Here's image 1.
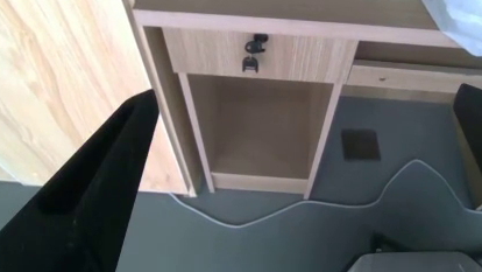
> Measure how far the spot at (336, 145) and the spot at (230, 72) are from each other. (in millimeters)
Close to 690 mm.
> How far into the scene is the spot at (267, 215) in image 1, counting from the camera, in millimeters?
Close to 1127 mm.
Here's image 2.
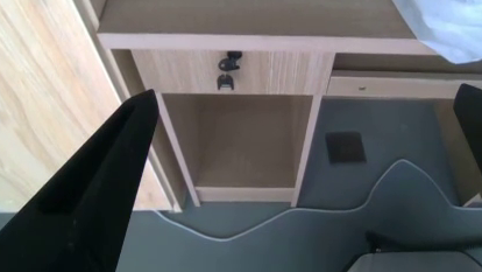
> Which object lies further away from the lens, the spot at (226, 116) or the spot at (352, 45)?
The spot at (226, 116) is deeper.
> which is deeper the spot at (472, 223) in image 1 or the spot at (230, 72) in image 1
That's the spot at (472, 223) in image 1.
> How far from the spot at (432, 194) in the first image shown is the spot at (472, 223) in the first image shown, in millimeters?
About 131 mm.
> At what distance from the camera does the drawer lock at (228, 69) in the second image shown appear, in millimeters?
552 mm.
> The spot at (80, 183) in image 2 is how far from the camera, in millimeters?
That's 96 mm.
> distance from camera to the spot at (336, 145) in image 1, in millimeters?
That's 1236 mm.
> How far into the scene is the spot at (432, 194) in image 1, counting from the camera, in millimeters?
Its depth is about 1138 mm.
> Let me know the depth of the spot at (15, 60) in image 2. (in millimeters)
Somewhere near 563 mm.
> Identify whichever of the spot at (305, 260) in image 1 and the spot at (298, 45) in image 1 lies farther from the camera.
I'd go with the spot at (305, 260) in image 1.
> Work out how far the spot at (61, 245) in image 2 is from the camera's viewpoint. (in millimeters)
80 mm from the camera.
